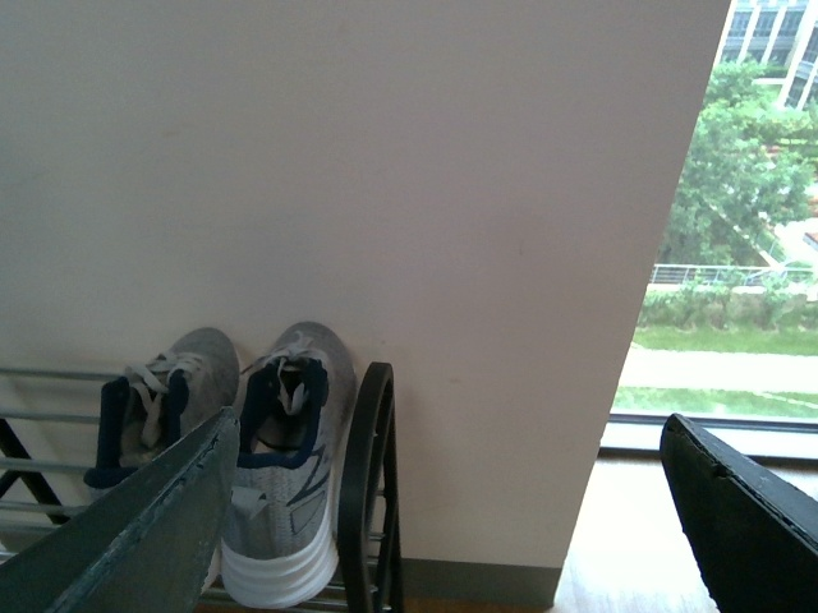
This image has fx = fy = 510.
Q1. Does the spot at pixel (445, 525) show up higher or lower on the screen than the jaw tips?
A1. Lower.

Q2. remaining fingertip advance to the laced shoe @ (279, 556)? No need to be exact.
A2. Around 14 centimeters.

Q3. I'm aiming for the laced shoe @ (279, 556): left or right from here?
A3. Left.

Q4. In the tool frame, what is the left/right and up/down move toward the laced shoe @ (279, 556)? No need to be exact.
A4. Left 10 centimeters, then down 25 centimeters.

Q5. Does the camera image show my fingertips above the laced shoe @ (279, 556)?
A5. Yes.

